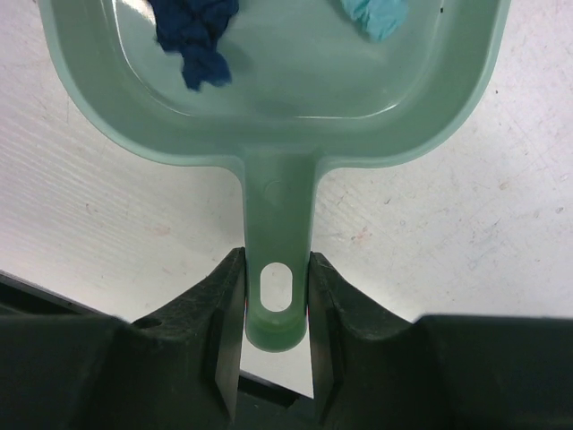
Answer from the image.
range delta point (414, 222) minus point (424, 15) - 5.0 cm
the teal scrap located at (376, 14) / the navy scrap located at (196, 36) distance - 6.7 cm
the navy scrap located at (196, 36) depth from viewpoint - 12.9 cm
measured depth of the teal scrap located at (376, 14) - 13.0 cm
estimated depth of point (557, 27) - 14.1 cm
